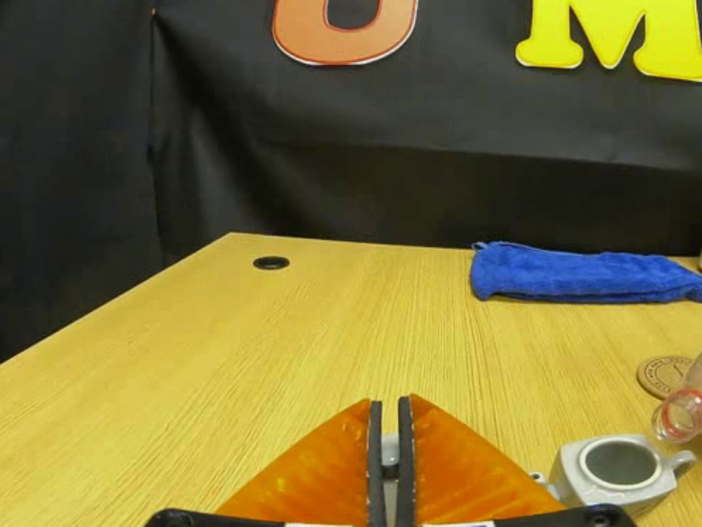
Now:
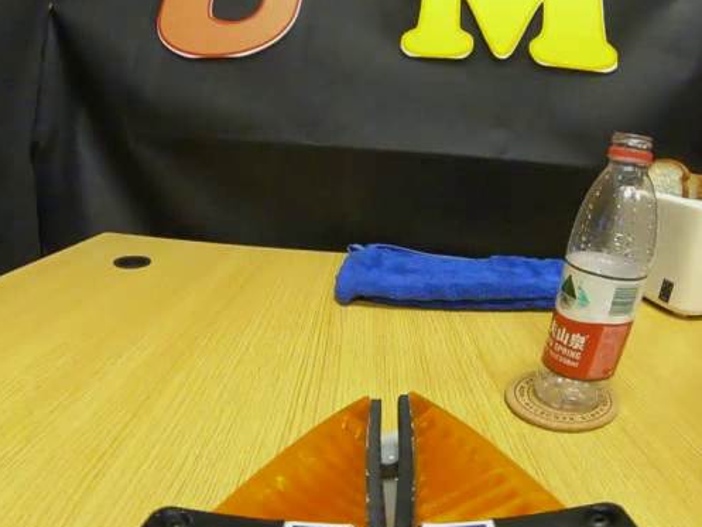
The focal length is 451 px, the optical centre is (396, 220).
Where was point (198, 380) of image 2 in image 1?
[380, 374]
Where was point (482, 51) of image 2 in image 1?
[591, 61]
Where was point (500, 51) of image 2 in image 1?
[608, 61]
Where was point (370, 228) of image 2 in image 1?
[494, 226]
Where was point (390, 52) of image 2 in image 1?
[505, 62]
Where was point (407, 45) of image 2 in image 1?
[522, 55]
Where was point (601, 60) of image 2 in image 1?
[698, 70]
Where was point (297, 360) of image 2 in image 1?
[461, 353]
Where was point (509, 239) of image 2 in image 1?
[621, 237]
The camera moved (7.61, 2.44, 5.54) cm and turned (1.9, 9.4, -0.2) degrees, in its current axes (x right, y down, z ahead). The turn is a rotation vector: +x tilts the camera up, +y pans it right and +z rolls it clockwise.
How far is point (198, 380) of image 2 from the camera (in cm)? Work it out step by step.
In image 1: (380, 374)
Lens distortion: too large to triangulate
Estimated depth ~ 29.8 cm
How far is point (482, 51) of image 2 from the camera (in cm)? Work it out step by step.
In image 1: (591, 61)
Lens distortion: too large to triangulate
Estimated depth ~ 62.8 cm
